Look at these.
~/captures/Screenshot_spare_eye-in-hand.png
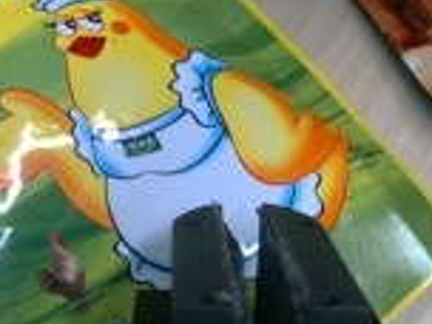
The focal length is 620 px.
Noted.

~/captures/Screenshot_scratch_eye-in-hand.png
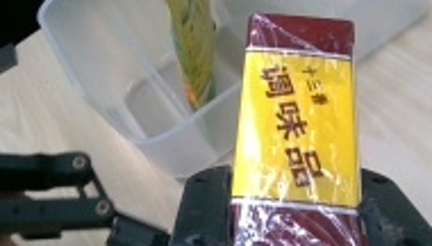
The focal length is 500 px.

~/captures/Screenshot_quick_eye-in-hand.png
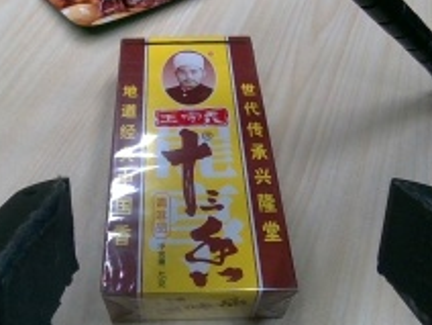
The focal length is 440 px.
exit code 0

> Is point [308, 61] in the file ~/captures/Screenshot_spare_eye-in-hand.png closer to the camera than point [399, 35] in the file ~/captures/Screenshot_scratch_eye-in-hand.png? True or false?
true
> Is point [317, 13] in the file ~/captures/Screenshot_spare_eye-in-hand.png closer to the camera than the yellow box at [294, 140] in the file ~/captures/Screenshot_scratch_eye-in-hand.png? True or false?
false
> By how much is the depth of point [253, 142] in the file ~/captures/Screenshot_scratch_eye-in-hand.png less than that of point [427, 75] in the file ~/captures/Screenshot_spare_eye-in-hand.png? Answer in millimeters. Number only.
67
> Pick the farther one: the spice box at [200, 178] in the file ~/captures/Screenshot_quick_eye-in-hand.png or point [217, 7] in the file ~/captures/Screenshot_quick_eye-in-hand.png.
point [217, 7] in the file ~/captures/Screenshot_quick_eye-in-hand.png
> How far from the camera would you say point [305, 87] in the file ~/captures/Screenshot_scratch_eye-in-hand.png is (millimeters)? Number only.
95
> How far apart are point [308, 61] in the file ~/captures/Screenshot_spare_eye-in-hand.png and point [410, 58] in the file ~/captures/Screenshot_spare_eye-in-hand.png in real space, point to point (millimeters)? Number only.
29
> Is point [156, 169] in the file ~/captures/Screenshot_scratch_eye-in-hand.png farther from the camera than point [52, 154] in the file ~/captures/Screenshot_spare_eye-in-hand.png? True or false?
true
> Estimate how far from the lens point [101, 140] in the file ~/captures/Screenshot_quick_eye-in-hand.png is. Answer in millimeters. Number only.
192
